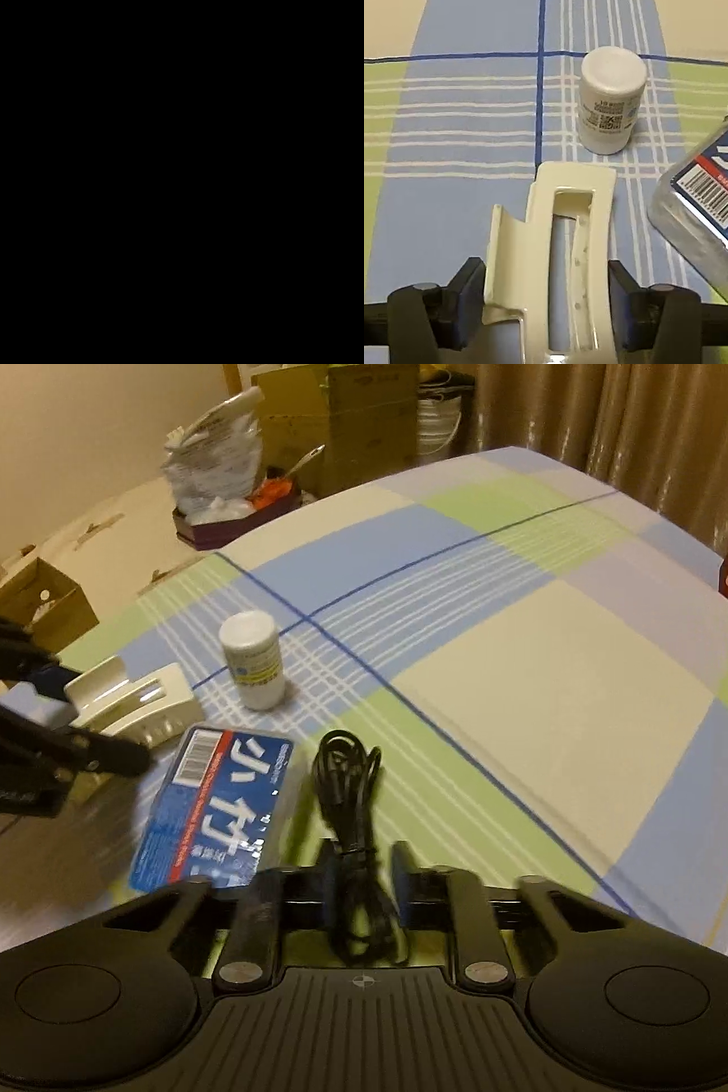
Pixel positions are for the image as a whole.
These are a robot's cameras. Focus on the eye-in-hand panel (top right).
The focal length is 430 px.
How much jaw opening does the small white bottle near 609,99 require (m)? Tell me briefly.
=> My estimate is 0.026 metres.
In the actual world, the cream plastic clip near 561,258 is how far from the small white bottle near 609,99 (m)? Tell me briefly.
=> Roughly 0.064 metres.
